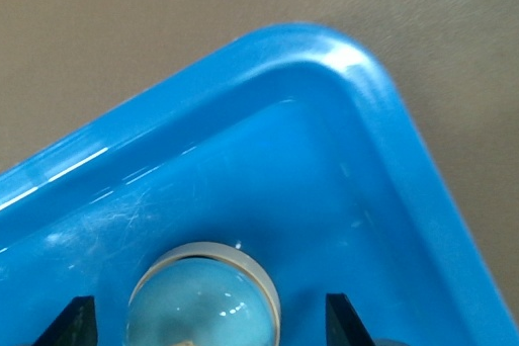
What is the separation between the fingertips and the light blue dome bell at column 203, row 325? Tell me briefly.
The gap is 0.027 metres.
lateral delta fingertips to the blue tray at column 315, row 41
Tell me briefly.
0.037 metres to the right or so.
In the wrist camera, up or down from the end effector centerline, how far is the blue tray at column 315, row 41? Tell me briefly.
0.102 metres up relative to the gripper axis.
